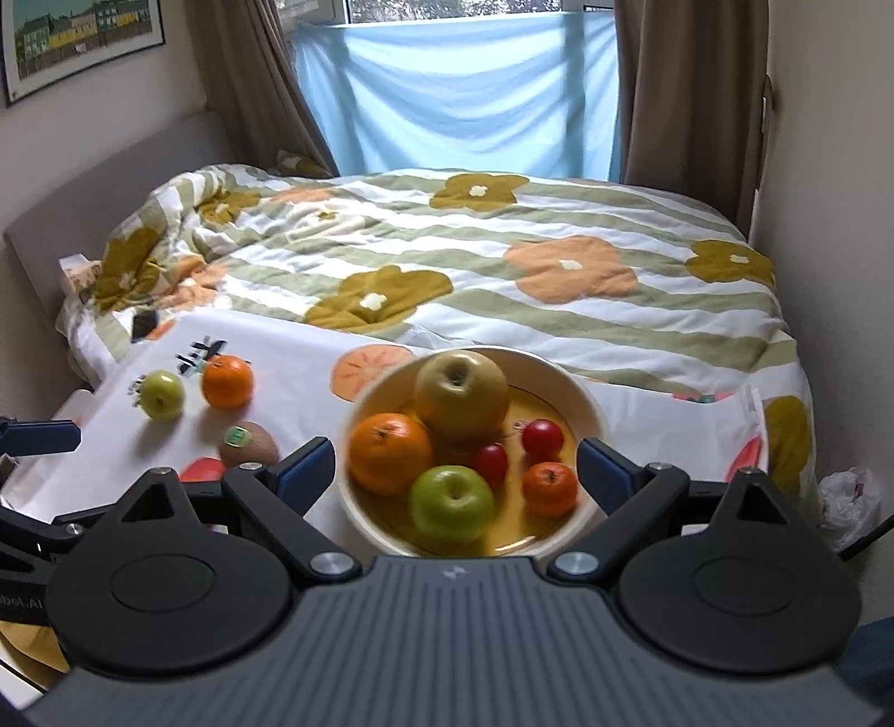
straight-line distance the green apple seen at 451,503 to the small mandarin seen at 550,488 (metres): 0.065
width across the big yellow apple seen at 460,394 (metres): 0.071
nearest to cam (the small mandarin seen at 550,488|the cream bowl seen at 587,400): small mandarin
